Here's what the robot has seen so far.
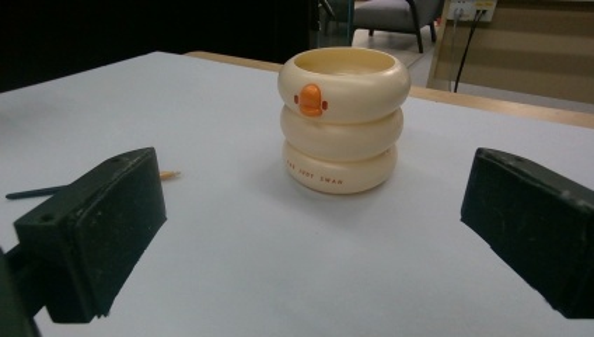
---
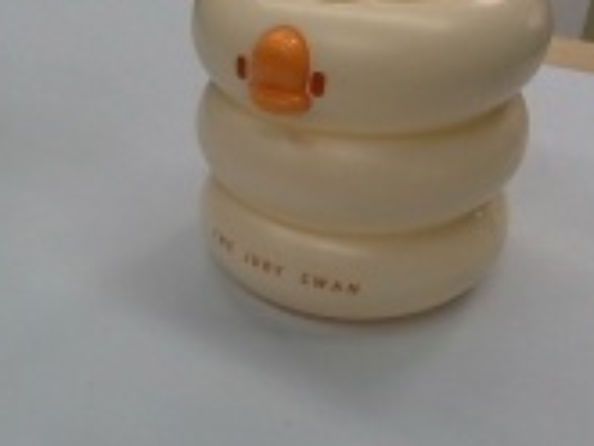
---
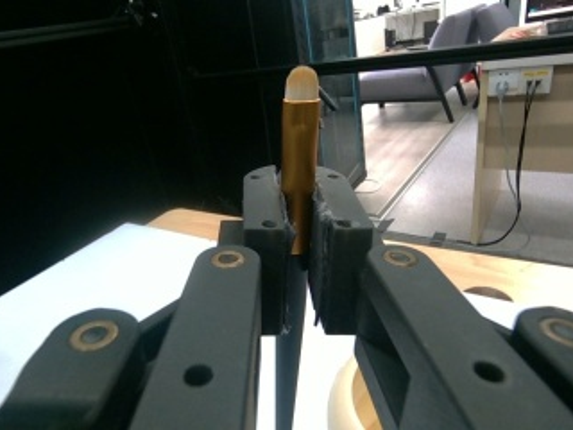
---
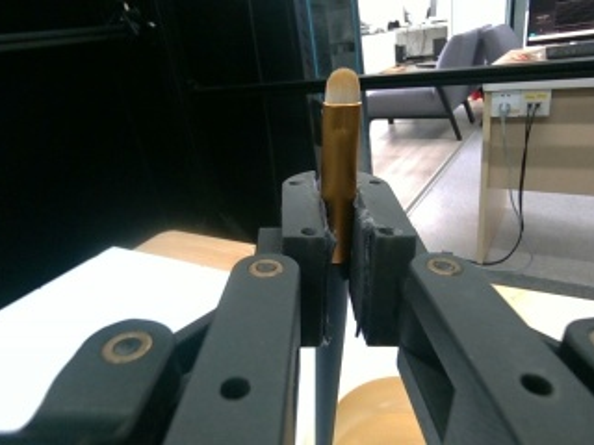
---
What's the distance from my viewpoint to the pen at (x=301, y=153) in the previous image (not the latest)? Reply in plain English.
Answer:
The pen at (x=301, y=153) in the previous image (not the latest) sits about 9.8 cm away.
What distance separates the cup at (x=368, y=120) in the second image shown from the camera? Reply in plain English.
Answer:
Depth: 20.9 cm.
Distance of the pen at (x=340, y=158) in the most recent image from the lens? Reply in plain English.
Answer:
I'd say 9.8 cm.
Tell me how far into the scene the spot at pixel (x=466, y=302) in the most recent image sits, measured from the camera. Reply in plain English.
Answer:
Roughly 6.5 cm.
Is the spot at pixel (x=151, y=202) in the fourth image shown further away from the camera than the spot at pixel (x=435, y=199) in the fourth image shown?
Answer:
No.
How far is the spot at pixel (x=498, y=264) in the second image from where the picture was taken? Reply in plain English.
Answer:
I'd say 28.4 cm.
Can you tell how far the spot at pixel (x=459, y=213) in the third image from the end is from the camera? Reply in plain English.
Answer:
Maybe 23.6 cm.
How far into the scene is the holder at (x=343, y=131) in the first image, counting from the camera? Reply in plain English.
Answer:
22.1 cm from the camera.
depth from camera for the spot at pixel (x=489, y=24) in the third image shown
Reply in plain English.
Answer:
295.6 cm or so.
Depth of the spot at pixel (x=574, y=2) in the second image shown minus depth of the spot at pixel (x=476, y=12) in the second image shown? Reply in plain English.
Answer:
Something like 241.7 cm.
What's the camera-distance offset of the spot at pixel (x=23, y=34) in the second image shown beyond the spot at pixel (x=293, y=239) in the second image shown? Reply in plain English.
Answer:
Close to 23.6 cm.
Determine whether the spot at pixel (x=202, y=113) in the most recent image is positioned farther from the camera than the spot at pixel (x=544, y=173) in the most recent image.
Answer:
Yes.
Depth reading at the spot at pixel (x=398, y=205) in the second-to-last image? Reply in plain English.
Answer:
Depth: 201.7 cm.
